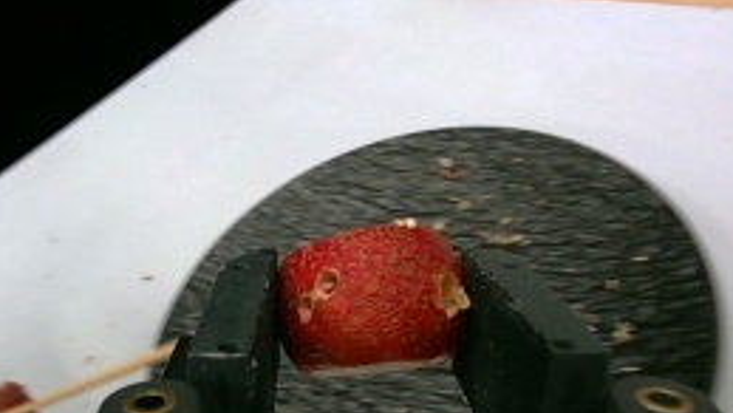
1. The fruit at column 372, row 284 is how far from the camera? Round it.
About 9 centimeters.
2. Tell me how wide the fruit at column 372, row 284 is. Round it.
About 3 centimeters.
